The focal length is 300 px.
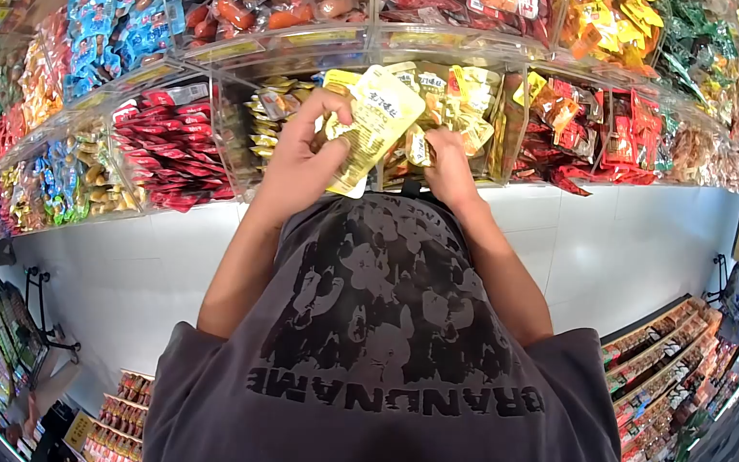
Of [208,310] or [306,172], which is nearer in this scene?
[306,172]

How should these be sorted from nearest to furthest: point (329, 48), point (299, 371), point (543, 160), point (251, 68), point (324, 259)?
point (299, 371), point (324, 259), point (329, 48), point (251, 68), point (543, 160)

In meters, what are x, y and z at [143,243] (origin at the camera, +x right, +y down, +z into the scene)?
(-1.398, 0.086, 1.430)

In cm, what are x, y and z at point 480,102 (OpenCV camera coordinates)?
(19.8, -23.0, 46.6)

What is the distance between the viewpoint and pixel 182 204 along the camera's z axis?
473 millimetres

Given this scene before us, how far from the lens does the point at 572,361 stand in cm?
24.2

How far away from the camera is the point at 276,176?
26.3 centimetres

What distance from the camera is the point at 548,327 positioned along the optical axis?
34.2cm

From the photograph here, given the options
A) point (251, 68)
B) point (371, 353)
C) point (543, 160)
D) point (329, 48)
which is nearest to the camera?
point (371, 353)

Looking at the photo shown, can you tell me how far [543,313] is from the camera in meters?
0.351

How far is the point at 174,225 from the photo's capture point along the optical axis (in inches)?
55.79

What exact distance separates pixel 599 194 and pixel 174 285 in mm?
2901

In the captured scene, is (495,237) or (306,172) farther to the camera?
(495,237)

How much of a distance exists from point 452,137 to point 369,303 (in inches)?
12.07

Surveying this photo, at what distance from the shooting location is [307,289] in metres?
0.272

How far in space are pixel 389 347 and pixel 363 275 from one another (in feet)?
0.275

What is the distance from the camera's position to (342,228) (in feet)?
1.103

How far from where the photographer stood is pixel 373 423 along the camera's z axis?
0.160 m

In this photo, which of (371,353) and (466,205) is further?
(466,205)

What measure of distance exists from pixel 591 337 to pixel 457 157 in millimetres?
312

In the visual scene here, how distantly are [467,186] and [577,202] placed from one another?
5.394 feet

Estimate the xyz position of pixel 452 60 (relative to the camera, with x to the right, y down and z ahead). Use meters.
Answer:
(0.140, -0.293, 0.430)

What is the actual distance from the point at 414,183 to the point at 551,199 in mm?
1507
